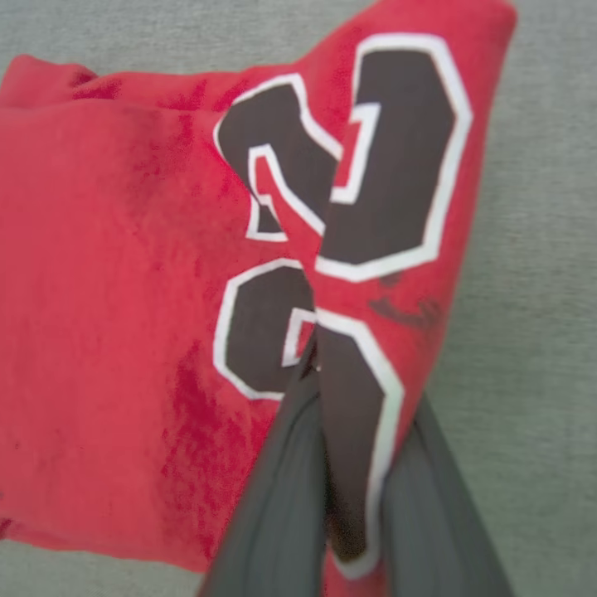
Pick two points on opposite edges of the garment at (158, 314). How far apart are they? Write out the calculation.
True size ≈ 14.8 cm
Edges: (145, 558), (171, 75)
Size in the image = √((171 − 145)² + (558 − 75)²) = 484 px
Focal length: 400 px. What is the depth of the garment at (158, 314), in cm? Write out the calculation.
Depth = focal length × true size ÷ size in the image = 400 × 14.8 ÷ 484 = 12.2 cm
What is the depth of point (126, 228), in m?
0.112
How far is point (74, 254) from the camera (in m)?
0.115
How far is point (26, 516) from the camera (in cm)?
11.5
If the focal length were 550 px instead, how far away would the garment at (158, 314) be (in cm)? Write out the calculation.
Depth = focal length × true size ÷ size in the image = 550 × 14.8 ÷ 484 = 16.8 cm
